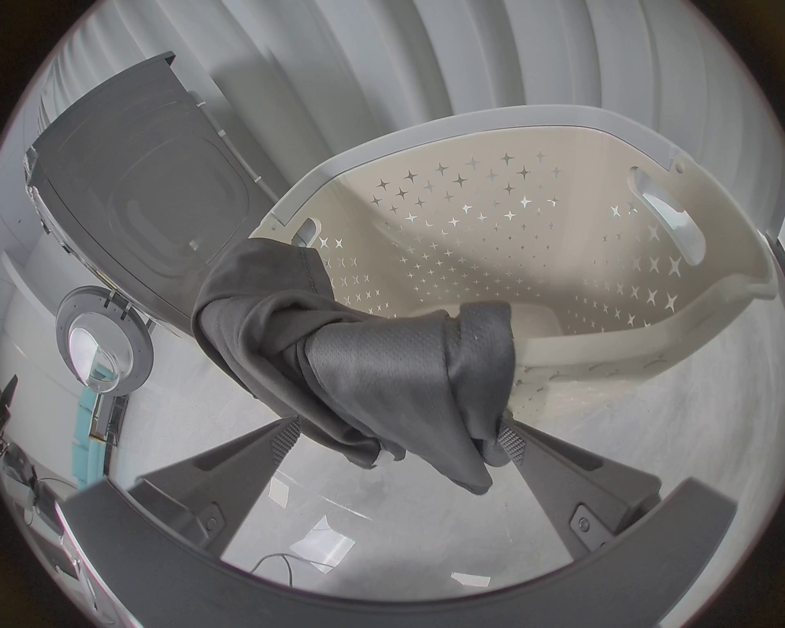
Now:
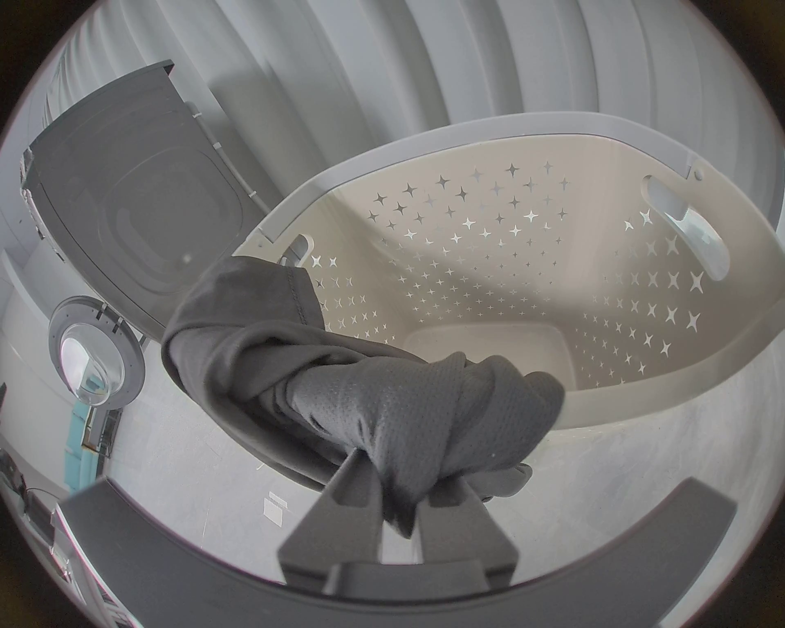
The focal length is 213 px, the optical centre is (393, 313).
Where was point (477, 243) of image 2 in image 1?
[474, 227]
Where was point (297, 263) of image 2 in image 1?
[305, 244]
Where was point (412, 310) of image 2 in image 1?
[413, 290]
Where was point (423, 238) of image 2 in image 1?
[423, 221]
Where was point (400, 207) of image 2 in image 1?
[401, 192]
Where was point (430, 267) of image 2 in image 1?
[430, 249]
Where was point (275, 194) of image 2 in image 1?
[279, 179]
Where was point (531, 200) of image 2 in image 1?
[525, 187]
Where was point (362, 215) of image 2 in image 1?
[365, 200]
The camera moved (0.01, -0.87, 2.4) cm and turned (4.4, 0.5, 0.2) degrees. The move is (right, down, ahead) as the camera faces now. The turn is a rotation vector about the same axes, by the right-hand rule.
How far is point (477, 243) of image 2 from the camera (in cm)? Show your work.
In image 1: (474, 227)
Lens distortion: small
With the camera's turn undone = (474, 227) rotated by (-4.4, -0.5, -0.2) degrees = (469, 245)
Disparity in x = 469 - 477 = -8 px, too small to triangulate
Estimated depth: about 27.4 cm
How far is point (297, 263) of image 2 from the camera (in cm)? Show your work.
In image 1: (305, 244)
Lens distortion: small
With the camera's turn undone = (305, 244) rotated by (-4.4, -0.5, -0.2) degrees = (305, 262)
Disparity in x = 305 - 297 = 8 px, too small to triangulate
Estimated depth: about 23.0 cm
